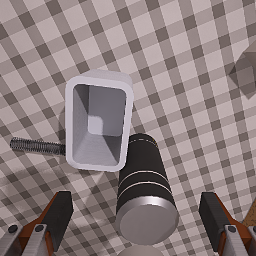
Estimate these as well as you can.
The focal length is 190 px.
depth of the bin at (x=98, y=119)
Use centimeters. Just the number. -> 26.0
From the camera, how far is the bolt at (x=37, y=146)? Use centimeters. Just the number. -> 25.4
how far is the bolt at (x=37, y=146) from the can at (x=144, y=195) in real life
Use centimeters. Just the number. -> 16.9
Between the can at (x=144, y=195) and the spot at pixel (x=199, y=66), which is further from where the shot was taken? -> spot at pixel (x=199, y=66)
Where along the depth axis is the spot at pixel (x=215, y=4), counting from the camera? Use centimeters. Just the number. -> 21.0
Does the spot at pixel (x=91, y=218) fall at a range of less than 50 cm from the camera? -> Yes
